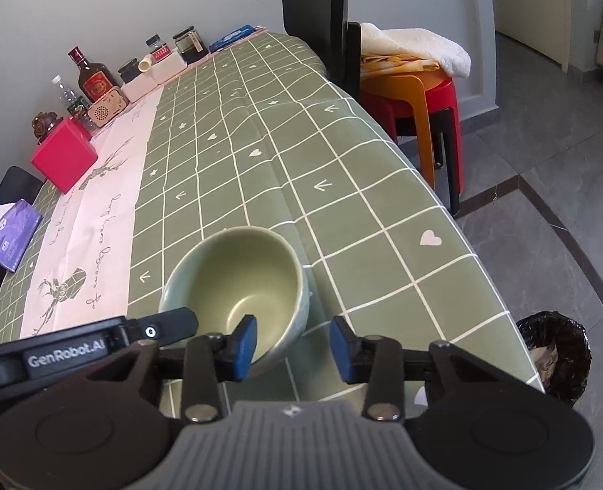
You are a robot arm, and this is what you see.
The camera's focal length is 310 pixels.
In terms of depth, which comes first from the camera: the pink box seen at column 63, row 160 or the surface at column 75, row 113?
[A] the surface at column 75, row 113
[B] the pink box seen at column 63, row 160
[B]
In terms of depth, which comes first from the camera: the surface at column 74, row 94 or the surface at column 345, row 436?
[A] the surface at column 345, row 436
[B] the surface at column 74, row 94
[A]
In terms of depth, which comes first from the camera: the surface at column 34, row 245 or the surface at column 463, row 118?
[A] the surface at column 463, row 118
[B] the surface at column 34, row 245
[B]
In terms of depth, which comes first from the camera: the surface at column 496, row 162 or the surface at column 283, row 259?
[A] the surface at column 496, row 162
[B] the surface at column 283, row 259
[B]
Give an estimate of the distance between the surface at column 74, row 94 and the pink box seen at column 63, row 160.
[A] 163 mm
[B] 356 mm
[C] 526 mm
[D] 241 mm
[B]
